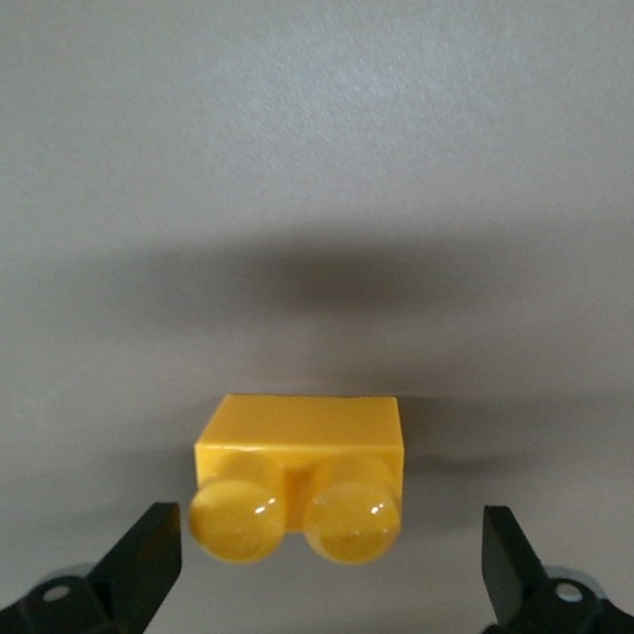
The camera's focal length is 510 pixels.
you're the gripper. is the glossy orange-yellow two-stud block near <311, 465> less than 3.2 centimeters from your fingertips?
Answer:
yep
